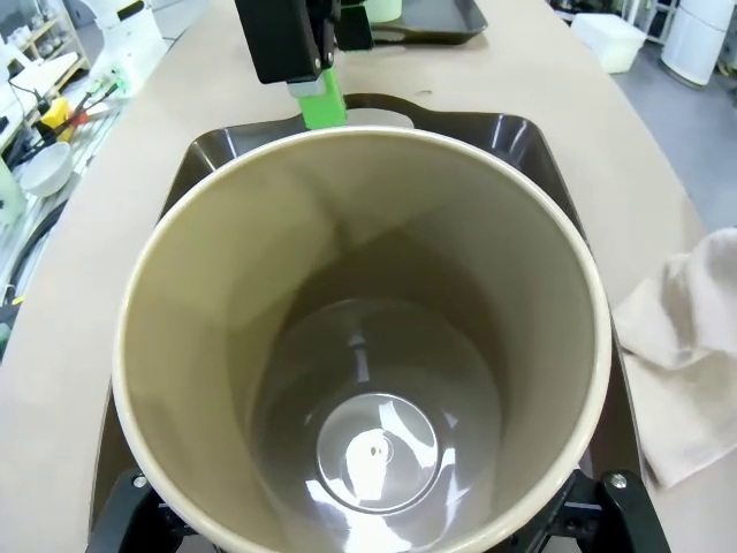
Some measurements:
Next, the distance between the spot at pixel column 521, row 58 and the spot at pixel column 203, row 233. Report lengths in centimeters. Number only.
45

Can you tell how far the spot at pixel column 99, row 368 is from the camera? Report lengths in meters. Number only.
0.24

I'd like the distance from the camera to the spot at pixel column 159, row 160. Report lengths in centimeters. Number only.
35

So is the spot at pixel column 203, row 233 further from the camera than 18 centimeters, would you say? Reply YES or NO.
NO

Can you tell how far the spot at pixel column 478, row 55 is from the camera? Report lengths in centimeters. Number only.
41

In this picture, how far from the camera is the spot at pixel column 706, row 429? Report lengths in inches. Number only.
7

